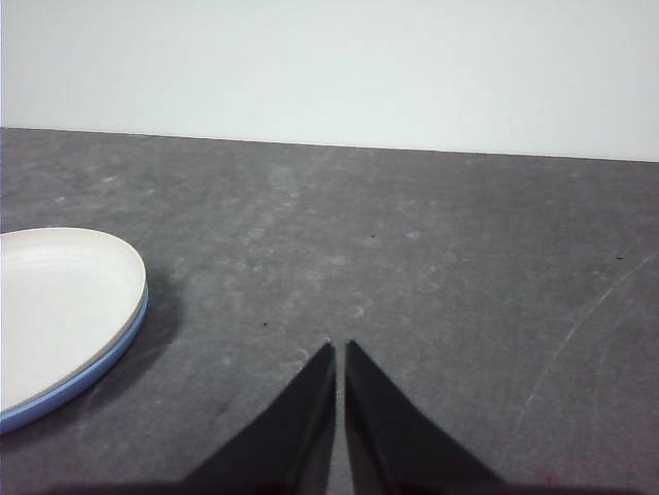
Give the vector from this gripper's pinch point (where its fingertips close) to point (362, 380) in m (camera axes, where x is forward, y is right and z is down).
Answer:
(-0.025, 0.004, -0.001)

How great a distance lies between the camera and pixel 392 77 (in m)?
0.673

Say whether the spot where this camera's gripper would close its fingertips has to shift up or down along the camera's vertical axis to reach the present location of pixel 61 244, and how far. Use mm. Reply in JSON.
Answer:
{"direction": "up", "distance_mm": 31}

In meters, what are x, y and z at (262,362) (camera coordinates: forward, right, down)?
(0.314, -0.051, 0.079)

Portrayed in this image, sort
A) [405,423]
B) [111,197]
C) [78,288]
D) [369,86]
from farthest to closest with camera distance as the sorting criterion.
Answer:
[369,86], [111,197], [78,288], [405,423]

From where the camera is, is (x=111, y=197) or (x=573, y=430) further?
(x=111, y=197)

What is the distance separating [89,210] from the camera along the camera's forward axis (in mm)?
537

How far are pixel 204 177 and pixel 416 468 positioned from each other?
23.54 inches

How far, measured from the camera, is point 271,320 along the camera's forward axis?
354 mm

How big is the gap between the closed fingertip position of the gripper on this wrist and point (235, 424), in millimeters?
175

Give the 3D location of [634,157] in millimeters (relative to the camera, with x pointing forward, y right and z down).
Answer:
(656, 418, -125)

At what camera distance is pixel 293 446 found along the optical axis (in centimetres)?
7.5

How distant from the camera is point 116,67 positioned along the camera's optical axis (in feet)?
2.470

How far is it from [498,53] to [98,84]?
24.82 inches

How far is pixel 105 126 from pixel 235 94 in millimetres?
254

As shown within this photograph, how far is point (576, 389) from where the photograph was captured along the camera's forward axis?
0.292 metres

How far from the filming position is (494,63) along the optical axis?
636 millimetres

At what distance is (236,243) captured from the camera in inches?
18.21

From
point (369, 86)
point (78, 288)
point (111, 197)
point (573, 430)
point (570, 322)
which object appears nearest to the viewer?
point (573, 430)

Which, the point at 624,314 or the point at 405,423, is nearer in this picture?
the point at 405,423

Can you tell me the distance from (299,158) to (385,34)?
0.209 m

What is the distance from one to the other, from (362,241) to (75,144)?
55.6 cm

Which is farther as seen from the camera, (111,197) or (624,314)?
(111,197)

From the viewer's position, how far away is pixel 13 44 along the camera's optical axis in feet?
2.526

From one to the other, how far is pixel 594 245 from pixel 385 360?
266mm

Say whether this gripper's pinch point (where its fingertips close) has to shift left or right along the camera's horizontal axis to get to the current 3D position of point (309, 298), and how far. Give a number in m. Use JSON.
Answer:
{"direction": "left", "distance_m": 0.024}

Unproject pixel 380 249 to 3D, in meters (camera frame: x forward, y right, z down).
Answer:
(0.451, 0.042, 0.003)
